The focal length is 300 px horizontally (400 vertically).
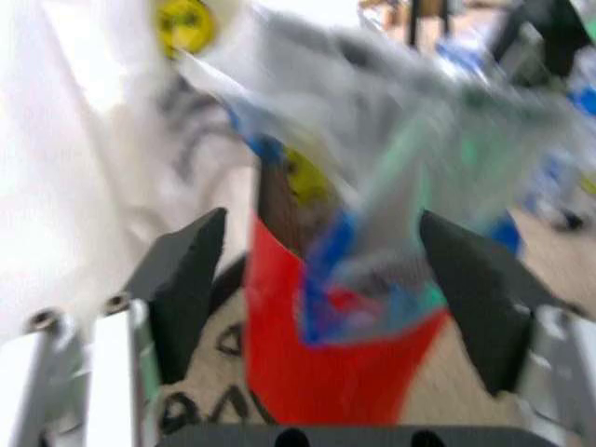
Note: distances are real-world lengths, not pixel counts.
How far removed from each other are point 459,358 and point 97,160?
1.801ft

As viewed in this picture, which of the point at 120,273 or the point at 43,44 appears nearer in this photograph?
the point at 43,44

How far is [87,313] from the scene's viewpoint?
383mm

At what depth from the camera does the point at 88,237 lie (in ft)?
1.221

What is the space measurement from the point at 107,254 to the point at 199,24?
0.260 m

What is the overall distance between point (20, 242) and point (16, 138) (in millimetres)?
84

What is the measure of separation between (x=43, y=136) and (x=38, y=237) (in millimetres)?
85

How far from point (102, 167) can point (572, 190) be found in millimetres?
902

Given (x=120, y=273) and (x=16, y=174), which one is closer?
(x=16, y=174)

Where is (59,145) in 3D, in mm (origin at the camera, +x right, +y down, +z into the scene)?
(-267, -68, 337)

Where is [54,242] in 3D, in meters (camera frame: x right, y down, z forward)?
(-0.282, 0.014, 0.349)

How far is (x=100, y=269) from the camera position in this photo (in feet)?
1.267

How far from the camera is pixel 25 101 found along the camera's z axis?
0.311 m

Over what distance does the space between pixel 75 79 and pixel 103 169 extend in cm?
7.9

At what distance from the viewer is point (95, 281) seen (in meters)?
0.385

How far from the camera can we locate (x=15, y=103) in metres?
0.307

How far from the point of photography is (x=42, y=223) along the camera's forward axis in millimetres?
338

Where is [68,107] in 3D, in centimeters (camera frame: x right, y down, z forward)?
(-25.6, -10.0, 33.6)

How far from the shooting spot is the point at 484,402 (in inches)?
16.48

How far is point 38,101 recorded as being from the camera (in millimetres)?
318
